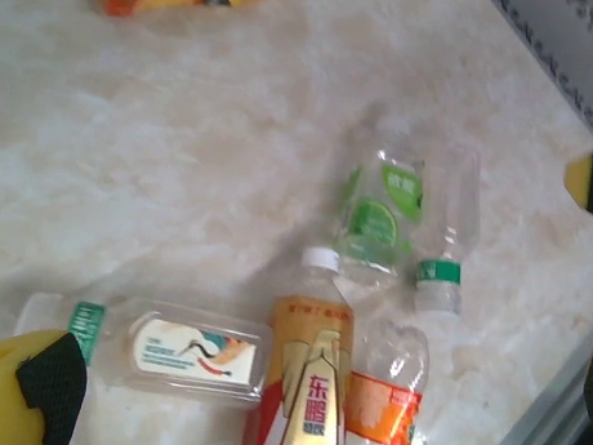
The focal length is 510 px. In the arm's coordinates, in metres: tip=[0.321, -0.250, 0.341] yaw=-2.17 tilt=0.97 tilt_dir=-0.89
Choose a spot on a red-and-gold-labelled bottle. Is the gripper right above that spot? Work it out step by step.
Red-and-gold-labelled bottle: pixel (310, 383)
Where the gripper would land: (157, 402)
Gap right in the picture ≈ 0.092 m
Gap up in the picture ≈ 0.013 m
Picture right, in the arm's axes = (cos(yaw), sin(yaw)) = (cos(-2.17), sin(-2.17)) = (-0.564, -0.826)
Picture up, in the arm's axes = (-sin(yaw), cos(yaw)) = (0.826, -0.564)
Move = gap right · picture right + gap up · picture up = 0.092 · (-0.564, -0.826) + 0.013 · (0.826, -0.564) = (-0.041, -0.083) m
Target = tip + move = (0.321, -0.250) + (-0.041, -0.083) = (0.280, -0.333) m
Length of the move = √((-0.041)² + (-0.083)²) = 0.093 m
Lined up (within 0.02 m)? 0.093 ≥ 0.02, so no
